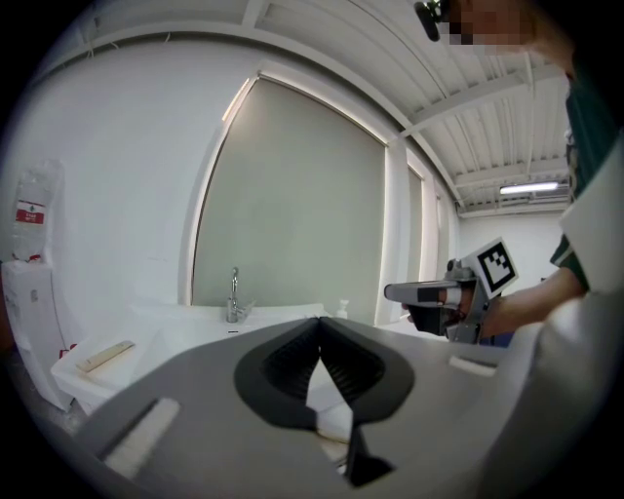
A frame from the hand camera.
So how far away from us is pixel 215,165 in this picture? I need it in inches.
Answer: About 26.9 in from the camera.
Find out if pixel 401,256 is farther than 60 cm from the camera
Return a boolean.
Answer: True
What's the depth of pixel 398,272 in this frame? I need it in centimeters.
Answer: Its depth is about 129.4 cm.
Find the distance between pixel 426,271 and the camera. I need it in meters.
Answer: It's 1.859 m away.
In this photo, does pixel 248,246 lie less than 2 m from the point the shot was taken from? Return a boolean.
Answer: True
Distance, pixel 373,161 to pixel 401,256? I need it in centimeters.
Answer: I get 103.3 cm.
